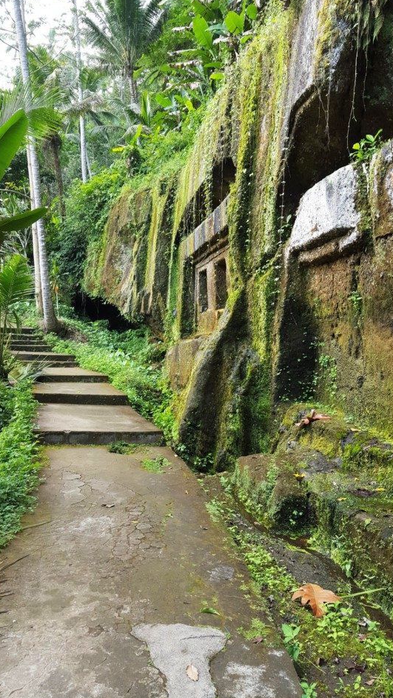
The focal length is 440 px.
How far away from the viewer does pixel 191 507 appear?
3.47m

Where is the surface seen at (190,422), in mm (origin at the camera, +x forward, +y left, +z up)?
(4708, 64, -786)

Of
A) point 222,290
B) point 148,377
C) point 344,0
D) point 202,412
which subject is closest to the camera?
point 344,0

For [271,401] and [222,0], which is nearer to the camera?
[271,401]

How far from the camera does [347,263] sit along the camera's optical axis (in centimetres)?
335

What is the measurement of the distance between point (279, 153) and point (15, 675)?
4046 millimetres

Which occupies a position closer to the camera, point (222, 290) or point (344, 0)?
point (344, 0)

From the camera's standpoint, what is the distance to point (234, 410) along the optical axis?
170 inches

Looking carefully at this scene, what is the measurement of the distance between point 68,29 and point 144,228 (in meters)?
18.9

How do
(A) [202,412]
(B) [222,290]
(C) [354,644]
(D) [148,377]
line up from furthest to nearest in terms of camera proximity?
(D) [148,377]
(B) [222,290]
(A) [202,412]
(C) [354,644]

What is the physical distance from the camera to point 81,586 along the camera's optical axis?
2.25 m

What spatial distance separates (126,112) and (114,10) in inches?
216

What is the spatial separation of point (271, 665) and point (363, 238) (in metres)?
2.59

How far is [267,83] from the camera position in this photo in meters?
4.44

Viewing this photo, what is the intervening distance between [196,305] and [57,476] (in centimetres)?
346

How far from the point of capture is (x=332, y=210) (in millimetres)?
3327

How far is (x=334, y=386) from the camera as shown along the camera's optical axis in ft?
11.6

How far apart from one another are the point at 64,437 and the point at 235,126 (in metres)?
4.02

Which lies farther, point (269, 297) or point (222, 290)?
point (222, 290)

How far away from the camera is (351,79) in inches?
133

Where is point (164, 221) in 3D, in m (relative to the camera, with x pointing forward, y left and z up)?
(8.22, 0.60, 2.39)

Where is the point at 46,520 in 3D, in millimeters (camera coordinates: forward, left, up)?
(2998, 1022, -1170)

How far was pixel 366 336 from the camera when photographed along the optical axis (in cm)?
317
